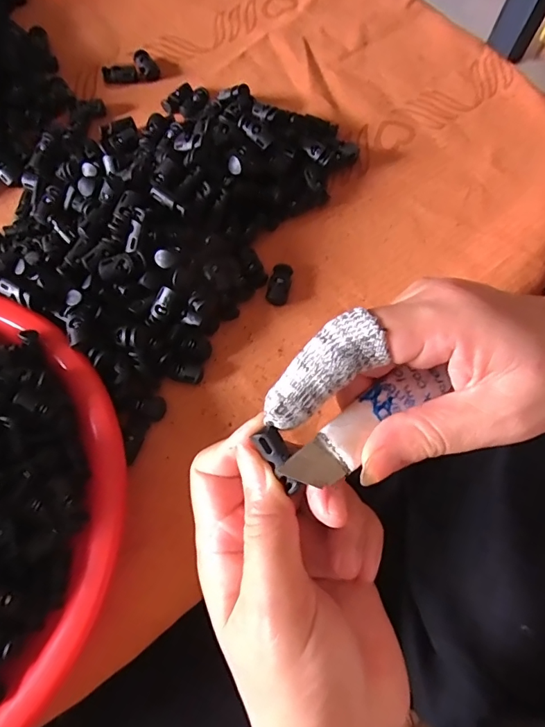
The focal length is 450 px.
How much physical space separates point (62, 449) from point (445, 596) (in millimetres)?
235

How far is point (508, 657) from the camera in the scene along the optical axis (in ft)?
0.759

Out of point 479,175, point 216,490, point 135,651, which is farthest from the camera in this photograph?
point 479,175

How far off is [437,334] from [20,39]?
422 millimetres

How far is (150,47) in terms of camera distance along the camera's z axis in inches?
15.00

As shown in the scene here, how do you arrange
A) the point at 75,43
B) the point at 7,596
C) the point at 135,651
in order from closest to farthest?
the point at 7,596, the point at 135,651, the point at 75,43

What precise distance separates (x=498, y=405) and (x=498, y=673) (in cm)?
16.2

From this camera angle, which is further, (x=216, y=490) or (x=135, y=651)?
(x=135, y=651)

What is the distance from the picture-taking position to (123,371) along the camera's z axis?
256 mm

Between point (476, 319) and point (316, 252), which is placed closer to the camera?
point (476, 319)

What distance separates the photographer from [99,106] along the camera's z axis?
35.0 cm

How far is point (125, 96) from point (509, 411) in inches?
14.60

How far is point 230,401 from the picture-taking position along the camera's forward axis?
27.2 cm

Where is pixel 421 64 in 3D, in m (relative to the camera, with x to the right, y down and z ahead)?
(0.128, -0.257, 0.386)

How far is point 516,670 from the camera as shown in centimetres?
22.6

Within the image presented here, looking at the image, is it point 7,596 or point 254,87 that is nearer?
point 7,596

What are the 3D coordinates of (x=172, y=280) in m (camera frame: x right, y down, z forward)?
(-0.059, -0.049, 0.266)

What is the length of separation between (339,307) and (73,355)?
16.5cm

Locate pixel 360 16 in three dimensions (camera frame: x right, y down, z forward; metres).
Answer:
(0.077, -0.304, 0.393)

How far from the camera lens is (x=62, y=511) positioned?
22.2cm

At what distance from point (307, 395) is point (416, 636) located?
193mm

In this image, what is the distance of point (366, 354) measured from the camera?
161 mm

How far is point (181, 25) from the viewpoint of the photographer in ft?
1.288
